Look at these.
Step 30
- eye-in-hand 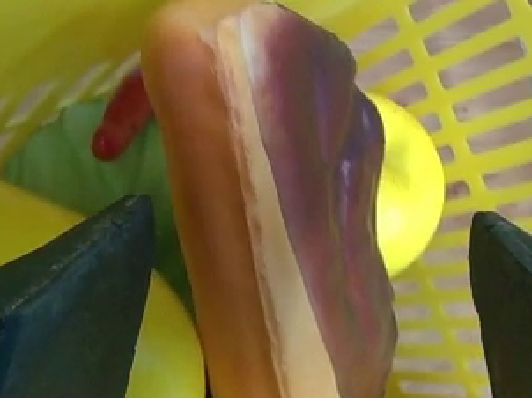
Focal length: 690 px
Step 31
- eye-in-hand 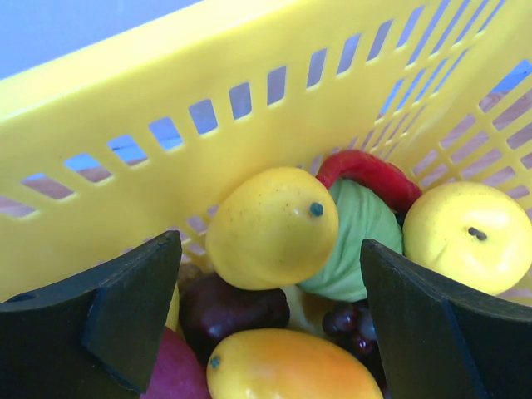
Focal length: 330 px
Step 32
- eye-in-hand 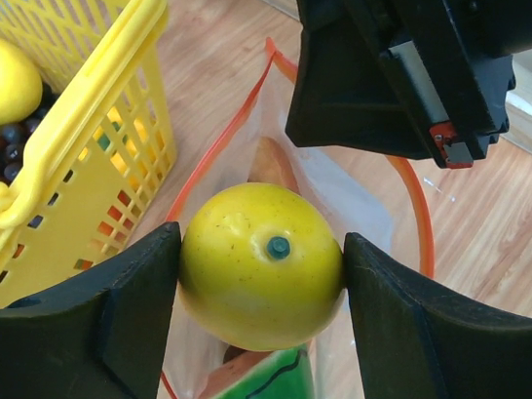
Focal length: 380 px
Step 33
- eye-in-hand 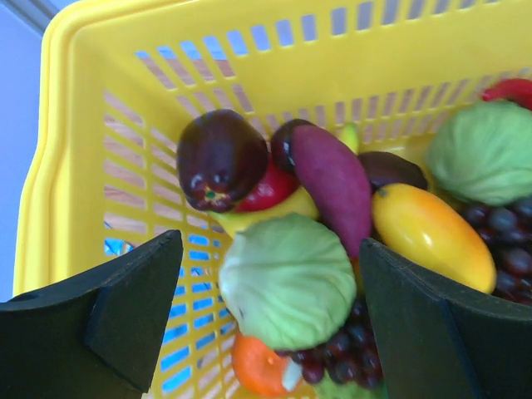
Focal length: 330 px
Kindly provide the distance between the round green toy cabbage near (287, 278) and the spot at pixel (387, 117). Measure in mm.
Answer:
197 mm
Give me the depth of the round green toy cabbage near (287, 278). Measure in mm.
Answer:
209 mm
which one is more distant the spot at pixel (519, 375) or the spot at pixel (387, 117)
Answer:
the spot at pixel (387, 117)
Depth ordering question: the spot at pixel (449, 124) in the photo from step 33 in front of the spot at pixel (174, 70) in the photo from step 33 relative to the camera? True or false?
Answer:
false
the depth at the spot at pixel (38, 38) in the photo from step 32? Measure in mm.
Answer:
321 mm
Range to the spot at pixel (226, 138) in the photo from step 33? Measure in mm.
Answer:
242 mm
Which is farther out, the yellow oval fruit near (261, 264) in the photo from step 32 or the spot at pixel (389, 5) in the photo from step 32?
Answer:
the yellow oval fruit near (261, 264) in the photo from step 32
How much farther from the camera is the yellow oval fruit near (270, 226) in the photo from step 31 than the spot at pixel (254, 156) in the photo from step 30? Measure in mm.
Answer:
26 mm
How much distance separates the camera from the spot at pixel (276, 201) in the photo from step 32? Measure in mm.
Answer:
138 mm
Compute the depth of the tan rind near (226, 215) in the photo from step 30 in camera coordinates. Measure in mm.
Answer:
149 mm
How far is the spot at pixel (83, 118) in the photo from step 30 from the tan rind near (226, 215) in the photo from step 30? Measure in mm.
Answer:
96 mm
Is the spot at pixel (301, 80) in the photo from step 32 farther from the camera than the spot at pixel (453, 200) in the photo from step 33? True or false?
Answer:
false
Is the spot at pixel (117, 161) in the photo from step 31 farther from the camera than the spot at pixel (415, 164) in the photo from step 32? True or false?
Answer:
false
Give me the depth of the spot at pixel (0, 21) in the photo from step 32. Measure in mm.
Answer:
328 mm
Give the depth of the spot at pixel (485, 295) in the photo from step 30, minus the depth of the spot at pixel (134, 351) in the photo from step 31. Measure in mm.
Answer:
31 mm
